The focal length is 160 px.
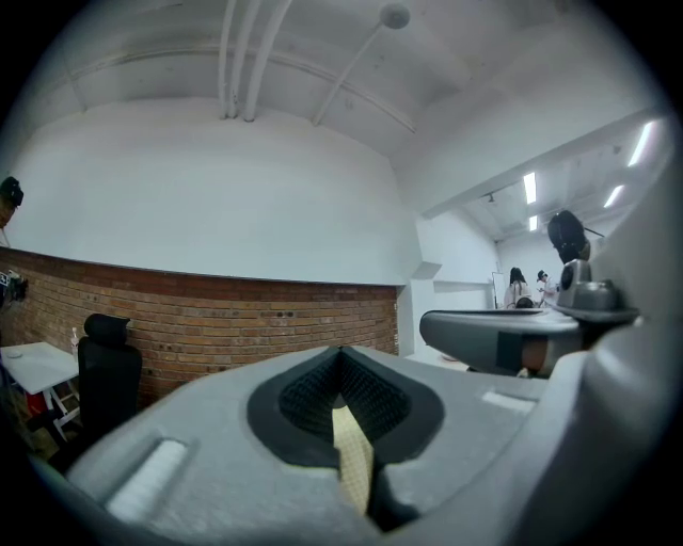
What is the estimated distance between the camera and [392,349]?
4.883 feet

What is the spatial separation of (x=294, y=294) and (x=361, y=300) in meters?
0.59

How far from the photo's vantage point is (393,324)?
154.3 cm

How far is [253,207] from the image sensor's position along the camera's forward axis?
3.102 ft

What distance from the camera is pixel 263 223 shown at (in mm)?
964

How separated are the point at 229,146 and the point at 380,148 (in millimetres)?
1694

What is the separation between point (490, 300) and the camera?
347.4cm

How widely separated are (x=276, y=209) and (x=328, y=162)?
2.378 feet

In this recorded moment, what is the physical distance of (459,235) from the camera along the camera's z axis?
2561 millimetres

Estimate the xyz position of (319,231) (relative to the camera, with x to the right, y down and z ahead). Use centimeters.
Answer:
(-16.6, -28.1, 115.9)

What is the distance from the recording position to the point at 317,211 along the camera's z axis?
1.18 metres

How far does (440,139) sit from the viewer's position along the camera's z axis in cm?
125.6

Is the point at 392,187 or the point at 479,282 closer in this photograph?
the point at 392,187

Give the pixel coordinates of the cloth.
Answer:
(353, 460)

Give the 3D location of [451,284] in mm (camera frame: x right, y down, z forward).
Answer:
(1783, 233, 2318)

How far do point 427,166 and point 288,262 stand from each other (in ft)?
5.57

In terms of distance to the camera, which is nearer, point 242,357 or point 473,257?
point 242,357
